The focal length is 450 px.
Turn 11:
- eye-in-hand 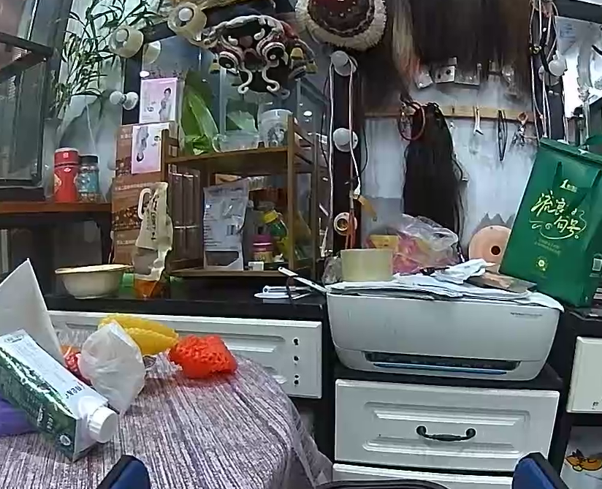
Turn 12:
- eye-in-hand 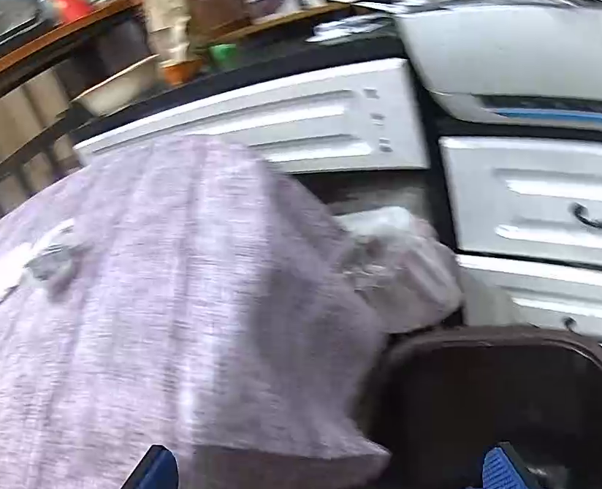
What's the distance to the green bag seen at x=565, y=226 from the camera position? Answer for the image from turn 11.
About 759mm from the camera.
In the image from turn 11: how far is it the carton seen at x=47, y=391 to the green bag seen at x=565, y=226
I'd say 856mm.
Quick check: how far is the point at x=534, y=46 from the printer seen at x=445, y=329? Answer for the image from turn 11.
~804mm
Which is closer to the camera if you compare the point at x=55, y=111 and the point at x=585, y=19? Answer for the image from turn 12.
The point at x=585, y=19 is in front.
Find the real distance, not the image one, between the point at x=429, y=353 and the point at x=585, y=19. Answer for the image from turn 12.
I get 343mm.
